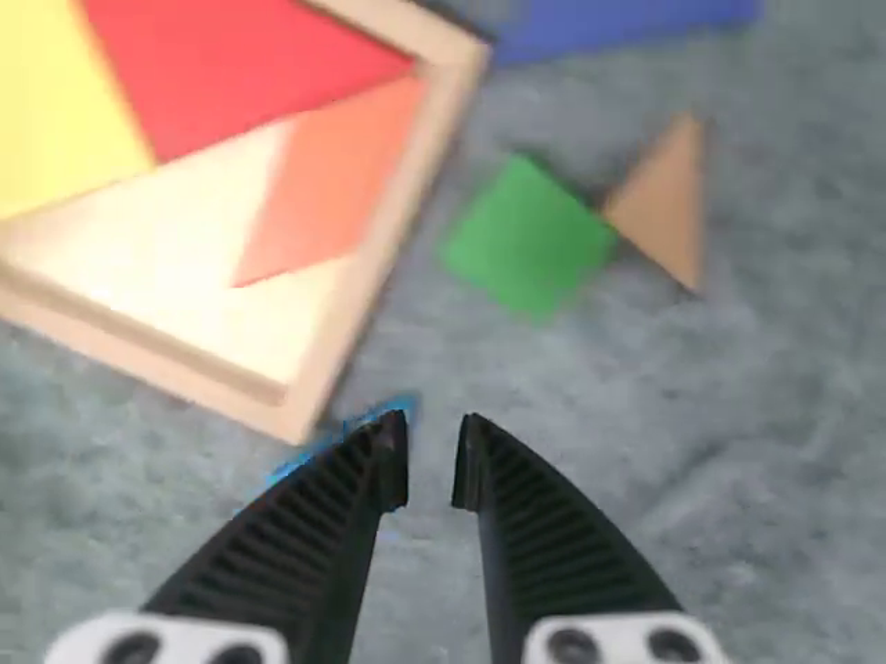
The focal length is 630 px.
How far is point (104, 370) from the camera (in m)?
0.19
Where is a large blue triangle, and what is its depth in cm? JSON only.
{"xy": [548, 28], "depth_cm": 15.3}
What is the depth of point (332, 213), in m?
0.17
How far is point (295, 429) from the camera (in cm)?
18.7
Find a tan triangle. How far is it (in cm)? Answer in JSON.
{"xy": [654, 210], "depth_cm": 16.5}
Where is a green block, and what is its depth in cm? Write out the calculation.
Pixel: (528, 241)
Edges: (474, 202), (579, 286)
Size in pixels = sqrt((579 - 474)^2 + (286 - 202)^2) = 134 px
Real size ≈ 3.7 cm
Depth = focal length * real size / size in pixels = 630 * 3.7 / 134 = 17.4 cm
